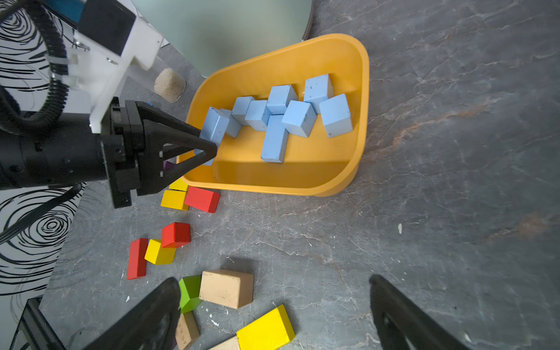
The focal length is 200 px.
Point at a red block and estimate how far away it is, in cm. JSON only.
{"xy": [138, 246], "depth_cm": 34.6}
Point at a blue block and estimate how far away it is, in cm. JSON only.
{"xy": [319, 91], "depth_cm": 23.4}
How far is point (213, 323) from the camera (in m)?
0.253
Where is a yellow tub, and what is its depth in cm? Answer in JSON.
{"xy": [318, 169], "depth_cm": 23.9}
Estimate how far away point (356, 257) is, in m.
0.198
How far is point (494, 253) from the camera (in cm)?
15.5
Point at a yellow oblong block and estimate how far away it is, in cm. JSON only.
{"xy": [269, 333], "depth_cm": 20.3}
